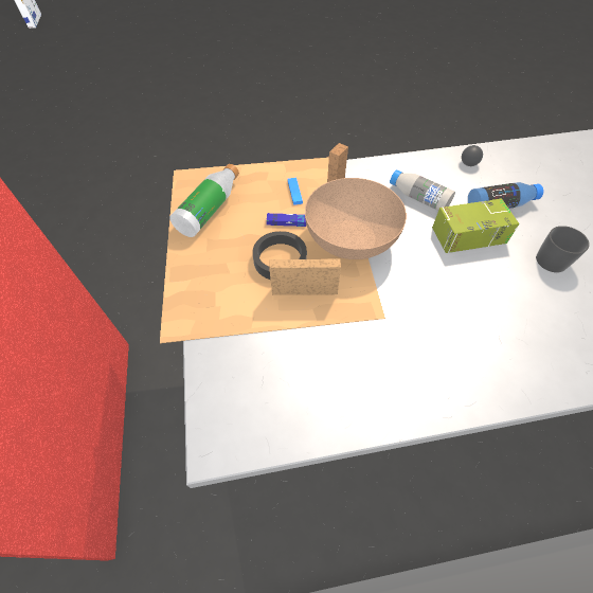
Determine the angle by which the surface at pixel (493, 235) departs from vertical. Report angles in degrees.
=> approx. 0°
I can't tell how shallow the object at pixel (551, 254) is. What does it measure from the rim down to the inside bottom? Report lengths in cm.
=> approx. 5.4 cm
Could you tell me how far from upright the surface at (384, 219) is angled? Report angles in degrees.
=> approx. 43°
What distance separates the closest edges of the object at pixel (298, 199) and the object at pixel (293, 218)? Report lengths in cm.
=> approx. 3.8 cm
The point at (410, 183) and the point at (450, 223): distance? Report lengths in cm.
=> approx. 13.3 cm
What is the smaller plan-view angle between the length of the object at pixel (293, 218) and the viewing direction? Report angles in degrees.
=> approx. 85°
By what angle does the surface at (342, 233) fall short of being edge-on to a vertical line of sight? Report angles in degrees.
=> approx. 90°
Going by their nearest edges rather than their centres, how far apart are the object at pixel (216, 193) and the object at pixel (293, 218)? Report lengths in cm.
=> approx. 8.8 cm
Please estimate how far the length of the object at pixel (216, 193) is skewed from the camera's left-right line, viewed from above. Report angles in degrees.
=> approx. 64°
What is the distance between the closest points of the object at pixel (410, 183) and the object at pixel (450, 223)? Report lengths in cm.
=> approx. 2.4 cm
